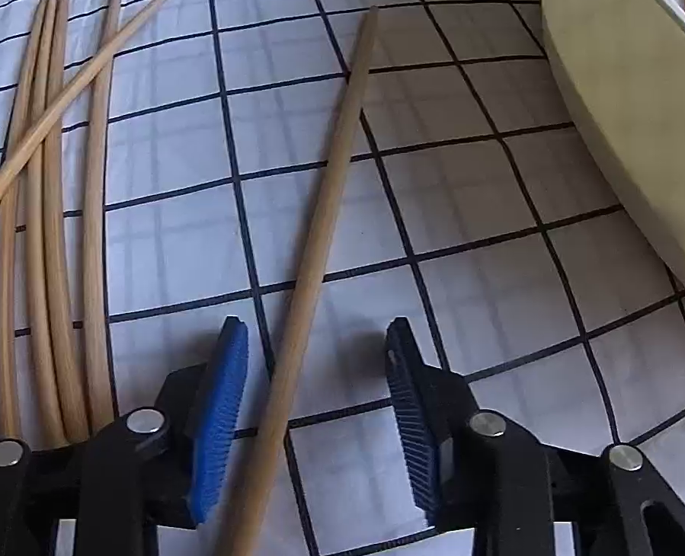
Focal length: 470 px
**Depth of the spot at (645, 17) from the viewer? Round it.**
9 cm

**Which one is more distant from the lens: the spot at (591, 451) or the spot at (545, 223)?**
the spot at (545, 223)

**Tell me which of the spot at (542, 336) and the spot at (79, 481) is more distant from the lens.**
the spot at (542, 336)

**Distance of the spot at (229, 305) from the lens? Round it.**
13 cm

**how far is it the spot at (545, 223) to the spot at (79, 481)
Round it.**
15 cm

